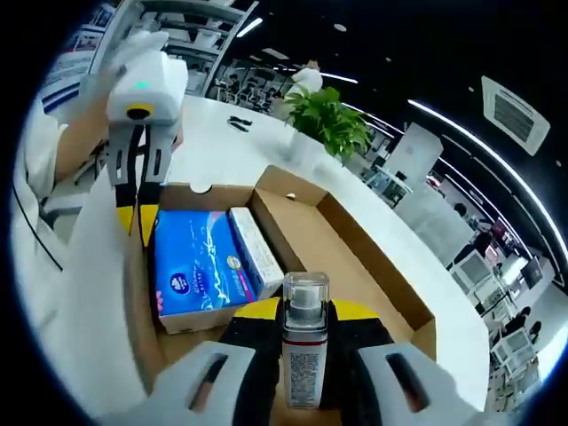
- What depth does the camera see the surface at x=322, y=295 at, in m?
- 0.104 metres
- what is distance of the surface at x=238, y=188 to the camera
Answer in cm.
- 23.6 centimetres
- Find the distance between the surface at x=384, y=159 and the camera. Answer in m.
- 4.675 metres
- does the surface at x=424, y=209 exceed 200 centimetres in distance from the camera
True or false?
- false
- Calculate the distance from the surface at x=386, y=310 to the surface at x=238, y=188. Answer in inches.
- 10.5 inches
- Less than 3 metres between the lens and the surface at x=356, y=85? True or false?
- false
